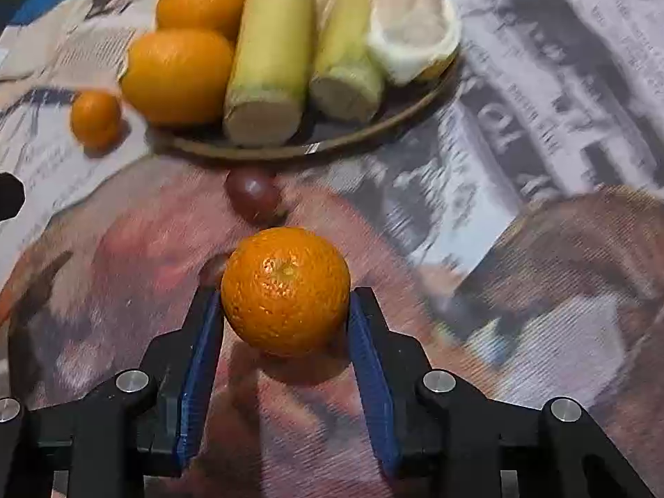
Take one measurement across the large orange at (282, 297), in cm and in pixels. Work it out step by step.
Actual span ≈ 3.4 cm
Opposite edges: (265, 351), (305, 231)
Span in pixels = √((305 − 265)² + (351 − 231)²) = 126 px
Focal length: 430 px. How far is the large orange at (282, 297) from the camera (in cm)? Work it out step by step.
Distance from the camera = focal length × actual span / span in pixels = 430 × 3.4 / 126 = 11.6 cm
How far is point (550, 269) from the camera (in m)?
0.133
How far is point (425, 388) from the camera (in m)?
0.074
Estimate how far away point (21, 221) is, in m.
0.202
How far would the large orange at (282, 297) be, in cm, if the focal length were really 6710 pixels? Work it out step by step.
Distance from the camera = focal length × actual span / span in pixels = 6710 × 3.4 / 126 = 181.1 cm
